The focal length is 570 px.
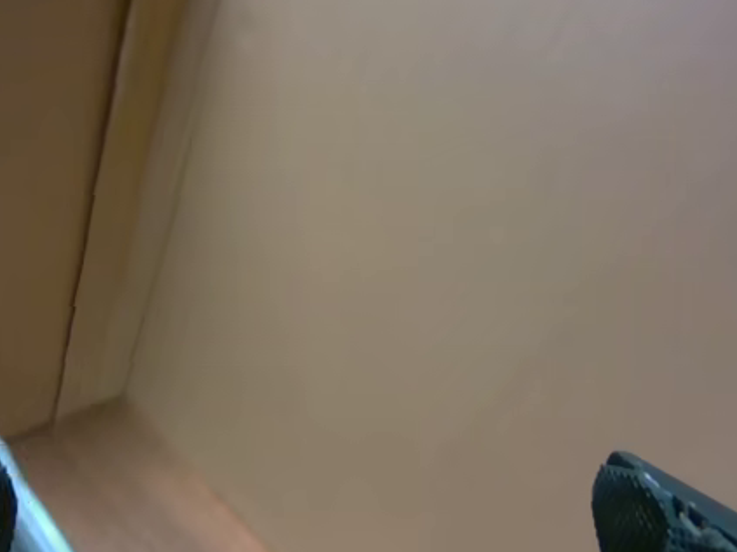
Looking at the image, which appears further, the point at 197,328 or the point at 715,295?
the point at 197,328

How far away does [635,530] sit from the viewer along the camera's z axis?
85mm

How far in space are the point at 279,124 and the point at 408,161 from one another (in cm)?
15.0

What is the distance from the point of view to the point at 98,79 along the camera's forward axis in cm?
54.6

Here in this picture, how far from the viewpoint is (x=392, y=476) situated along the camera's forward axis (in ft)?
1.90

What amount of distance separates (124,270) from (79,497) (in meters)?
0.29

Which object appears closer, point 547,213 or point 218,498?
point 547,213

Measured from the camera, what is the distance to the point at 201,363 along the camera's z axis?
706mm

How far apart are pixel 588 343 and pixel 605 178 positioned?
0.13 metres

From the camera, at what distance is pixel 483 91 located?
45.6cm

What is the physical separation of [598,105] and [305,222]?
281 millimetres

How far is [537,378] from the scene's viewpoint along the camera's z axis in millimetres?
480

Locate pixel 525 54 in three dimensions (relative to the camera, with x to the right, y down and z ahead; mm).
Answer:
(115, -164, 435)

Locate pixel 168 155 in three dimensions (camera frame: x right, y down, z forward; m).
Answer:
(-0.233, -0.140, 0.638)

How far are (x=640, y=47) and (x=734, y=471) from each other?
0.30 meters

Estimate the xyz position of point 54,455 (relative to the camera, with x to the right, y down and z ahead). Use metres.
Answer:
(-0.416, 0.238, 0.703)

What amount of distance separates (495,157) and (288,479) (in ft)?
1.44

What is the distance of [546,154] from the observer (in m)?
0.44

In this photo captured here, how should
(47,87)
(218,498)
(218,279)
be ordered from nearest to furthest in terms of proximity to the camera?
(47,87) → (218,279) → (218,498)

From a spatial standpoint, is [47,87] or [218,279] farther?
[218,279]

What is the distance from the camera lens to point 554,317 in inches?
18.22

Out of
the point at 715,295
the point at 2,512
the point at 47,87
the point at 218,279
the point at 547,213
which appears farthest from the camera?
the point at 218,279

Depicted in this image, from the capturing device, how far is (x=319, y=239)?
22.39 inches
